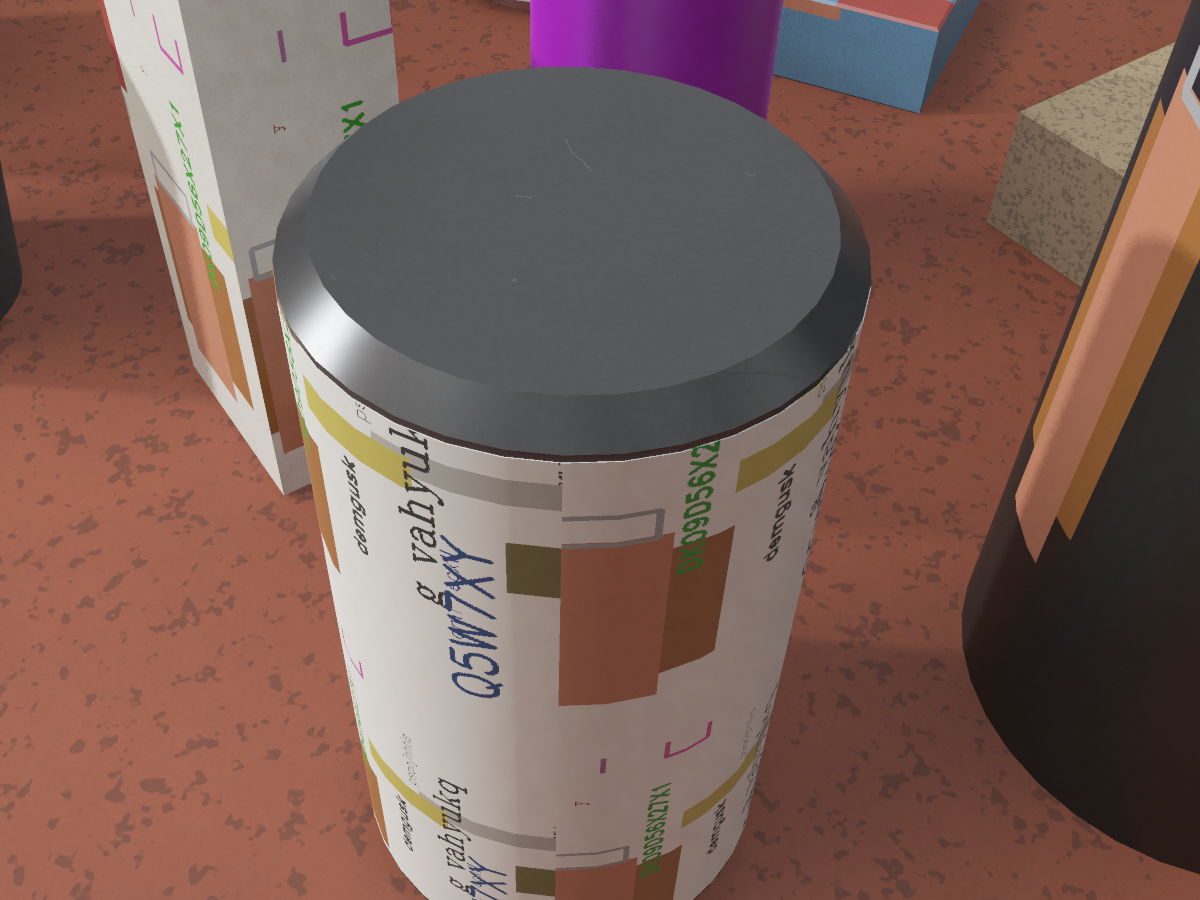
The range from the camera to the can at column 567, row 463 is 127 mm.
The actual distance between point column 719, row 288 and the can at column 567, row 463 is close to 26 mm.
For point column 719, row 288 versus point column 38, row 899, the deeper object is point column 38, row 899.
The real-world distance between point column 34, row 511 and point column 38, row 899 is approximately 85 mm.
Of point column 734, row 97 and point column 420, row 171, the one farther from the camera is point column 734, row 97.
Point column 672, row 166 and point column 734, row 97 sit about 132 mm from each other.
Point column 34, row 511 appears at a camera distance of 272 mm.
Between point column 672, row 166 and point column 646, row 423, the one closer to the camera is point column 646, row 423.
